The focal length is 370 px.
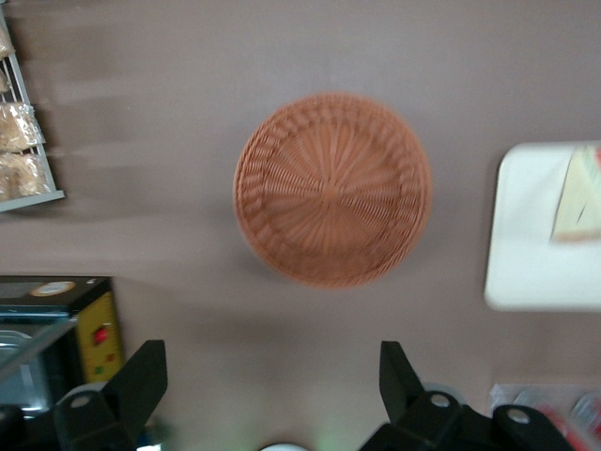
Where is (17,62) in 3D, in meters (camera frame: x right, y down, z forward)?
(-0.445, -0.262, 0.567)

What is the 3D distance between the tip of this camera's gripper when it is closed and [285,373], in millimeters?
568

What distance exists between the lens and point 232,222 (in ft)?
2.028

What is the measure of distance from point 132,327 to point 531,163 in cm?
74.4

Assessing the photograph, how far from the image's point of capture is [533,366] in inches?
25.68

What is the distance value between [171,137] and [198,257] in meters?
0.207

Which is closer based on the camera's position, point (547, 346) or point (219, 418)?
point (547, 346)

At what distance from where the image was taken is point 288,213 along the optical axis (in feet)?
1.957

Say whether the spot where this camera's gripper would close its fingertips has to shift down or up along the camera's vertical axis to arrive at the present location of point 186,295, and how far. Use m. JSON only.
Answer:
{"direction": "down", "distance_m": 0.066}

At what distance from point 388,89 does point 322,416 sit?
604mm

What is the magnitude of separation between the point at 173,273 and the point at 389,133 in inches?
17.16

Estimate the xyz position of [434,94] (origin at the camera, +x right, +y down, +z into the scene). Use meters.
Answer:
(0.198, -0.205, 0.548)

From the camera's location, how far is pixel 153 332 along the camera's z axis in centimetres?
68.3

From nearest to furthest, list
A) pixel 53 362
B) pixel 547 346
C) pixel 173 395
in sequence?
pixel 53 362
pixel 547 346
pixel 173 395

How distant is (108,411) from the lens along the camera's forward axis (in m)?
0.103

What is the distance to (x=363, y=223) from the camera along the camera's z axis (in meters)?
0.592

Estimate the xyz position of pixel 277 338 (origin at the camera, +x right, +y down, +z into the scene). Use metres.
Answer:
(-0.047, 0.199, 0.670)

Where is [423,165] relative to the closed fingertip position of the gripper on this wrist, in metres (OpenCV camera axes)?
(0.184, -0.144, 0.354)

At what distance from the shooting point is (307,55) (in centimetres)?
54.4

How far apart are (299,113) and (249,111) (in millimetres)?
95

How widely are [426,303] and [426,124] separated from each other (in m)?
0.302

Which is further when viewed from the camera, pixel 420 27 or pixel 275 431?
pixel 275 431

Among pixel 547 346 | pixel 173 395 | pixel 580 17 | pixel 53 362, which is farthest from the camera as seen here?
pixel 173 395

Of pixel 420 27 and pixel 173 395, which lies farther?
pixel 173 395

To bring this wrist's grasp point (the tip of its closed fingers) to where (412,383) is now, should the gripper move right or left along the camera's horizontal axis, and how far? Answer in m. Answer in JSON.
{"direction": "right", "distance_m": 0.047}

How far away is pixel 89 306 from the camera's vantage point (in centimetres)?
60.2

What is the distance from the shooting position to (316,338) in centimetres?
66.5
